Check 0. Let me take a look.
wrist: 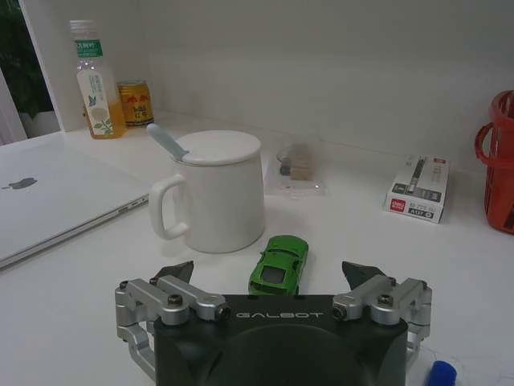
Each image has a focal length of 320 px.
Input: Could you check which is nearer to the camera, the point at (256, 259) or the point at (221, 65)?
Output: Of the point at (256, 259) and the point at (221, 65), the lower depth value goes to the point at (256, 259).
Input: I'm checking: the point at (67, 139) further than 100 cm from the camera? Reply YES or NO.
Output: NO.
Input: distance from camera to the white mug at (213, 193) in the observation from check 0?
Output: The white mug at (213, 193) in the observation from check 0 is at a depth of 27.1 cm.
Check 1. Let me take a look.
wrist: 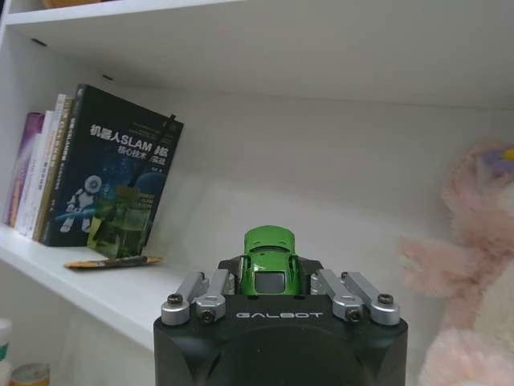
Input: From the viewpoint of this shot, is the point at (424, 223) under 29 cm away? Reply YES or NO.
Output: NO.
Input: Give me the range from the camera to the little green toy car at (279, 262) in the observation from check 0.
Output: The little green toy car at (279, 262) in the observation from check 0 lies at roughly 25.4 cm from the camera.
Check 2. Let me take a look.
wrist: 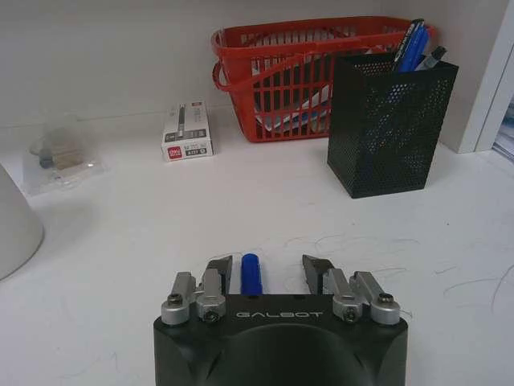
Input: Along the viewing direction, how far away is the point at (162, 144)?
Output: The estimated depth of the point at (162, 144) from the camera is 36.4 cm.
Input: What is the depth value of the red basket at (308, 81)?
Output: The distance between the lens and the red basket at (308, 81) is 34.5 cm.
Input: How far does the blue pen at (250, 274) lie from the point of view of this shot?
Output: The estimated depth of the blue pen at (250, 274) from the camera is 20.7 cm.
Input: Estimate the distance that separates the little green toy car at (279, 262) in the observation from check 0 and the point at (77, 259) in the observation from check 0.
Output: The direct distance between the little green toy car at (279, 262) in the observation from check 0 and the point at (77, 259) in the observation from check 0 works out to 19.2 cm.
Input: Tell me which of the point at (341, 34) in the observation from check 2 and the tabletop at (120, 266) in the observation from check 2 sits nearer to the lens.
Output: Of the point at (341, 34) in the observation from check 2 and the tabletop at (120, 266) in the observation from check 2, the shallower in depth is the tabletop at (120, 266) in the observation from check 2.
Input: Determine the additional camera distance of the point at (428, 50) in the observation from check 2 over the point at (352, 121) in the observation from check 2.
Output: Measured from the camera, the point at (428, 50) in the observation from check 2 sits behind the point at (352, 121) in the observation from check 2 by 10.5 cm.
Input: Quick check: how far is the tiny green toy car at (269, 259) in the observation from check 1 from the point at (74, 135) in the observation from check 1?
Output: The segment joining the tiny green toy car at (269, 259) in the observation from check 1 and the point at (74, 135) in the observation from check 1 has a length of 42.2 cm.
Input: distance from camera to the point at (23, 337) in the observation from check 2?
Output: The z-distance from the camera to the point at (23, 337) in the observation from check 2 is 19.4 cm.
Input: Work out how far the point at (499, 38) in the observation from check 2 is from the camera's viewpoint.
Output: The point at (499, 38) in the observation from check 2 lies at roughly 27.6 cm from the camera.
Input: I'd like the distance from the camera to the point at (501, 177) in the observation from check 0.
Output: The distance between the lens and the point at (501, 177) in the observation from check 0 is 29.7 cm.
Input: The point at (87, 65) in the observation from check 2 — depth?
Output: The camera depth at the point at (87, 65) in the observation from check 2 is 47.3 cm.
